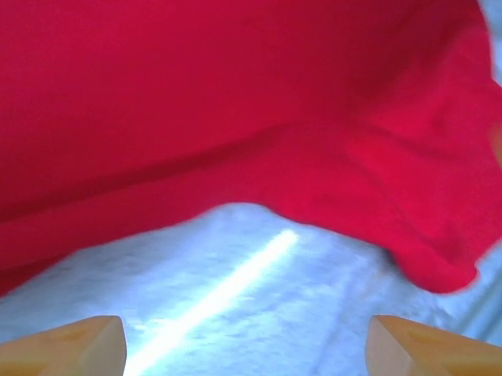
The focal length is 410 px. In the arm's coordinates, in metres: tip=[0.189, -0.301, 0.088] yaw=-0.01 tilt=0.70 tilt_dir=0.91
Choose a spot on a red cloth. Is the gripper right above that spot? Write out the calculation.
Red cloth: at (108, 88)
Spot straight below the gripper: (159, 291)
Offset right in the picture ≈ -0.022 m
Offset up in the picture ≈ 0.077 m
Picture right, in the arm's axes = (cos(yaw), sin(yaw)) = (cos(-0.01), sin(-0.01)) = (1.000, -0.010)
Picture up, in the arm's axes = (-sin(yaw), cos(yaw)) = (0.010, 1.000)
Move = offset right × picture right + offset up × picture up = -0.022 × (1.000, -0.010) + 0.077 × (0.010, 1.000) = (-0.021, 0.077) m
Target = tip + move = (0.189, -0.301) + (-0.021, 0.077) = (0.168, -0.224) m
Length of the move = √((-0.021)² + 0.077²) = 0.080 m
Lined up (within 0.02 m)? 0.080 ≥ 0.02, so no
